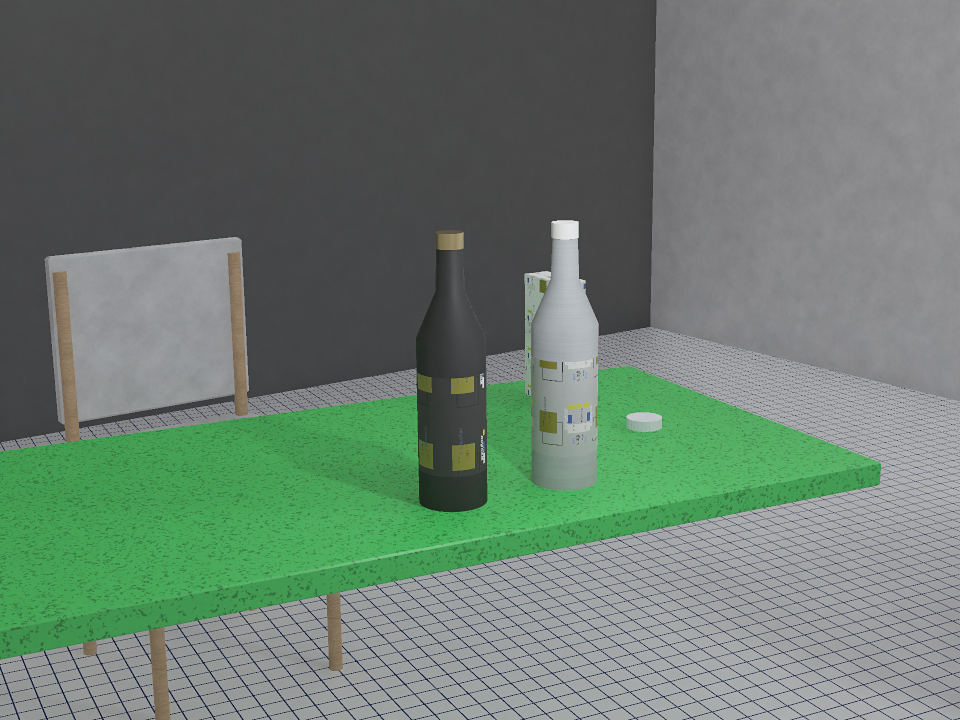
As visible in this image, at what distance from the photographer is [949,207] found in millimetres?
4744

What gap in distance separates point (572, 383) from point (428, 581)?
6.045ft

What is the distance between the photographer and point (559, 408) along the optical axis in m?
1.55

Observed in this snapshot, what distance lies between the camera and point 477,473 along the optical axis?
1.51 metres

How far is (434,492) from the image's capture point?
1507 millimetres

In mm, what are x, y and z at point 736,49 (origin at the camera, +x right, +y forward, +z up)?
(1005, 5425, 1217)

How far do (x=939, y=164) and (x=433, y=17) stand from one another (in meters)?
1.88

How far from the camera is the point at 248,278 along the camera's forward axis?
4871 millimetres

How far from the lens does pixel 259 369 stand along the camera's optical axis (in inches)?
195.42

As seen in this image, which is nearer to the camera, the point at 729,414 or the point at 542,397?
the point at 542,397

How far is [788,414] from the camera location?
4.68m

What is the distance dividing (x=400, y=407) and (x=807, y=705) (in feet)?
4.01

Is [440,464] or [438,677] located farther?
[438,677]

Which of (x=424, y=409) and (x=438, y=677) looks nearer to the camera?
(x=424, y=409)

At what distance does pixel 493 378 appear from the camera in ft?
17.07

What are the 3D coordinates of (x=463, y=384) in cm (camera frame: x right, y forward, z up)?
(-1.8, 147.5, -2.6)

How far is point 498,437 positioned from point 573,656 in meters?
1.25
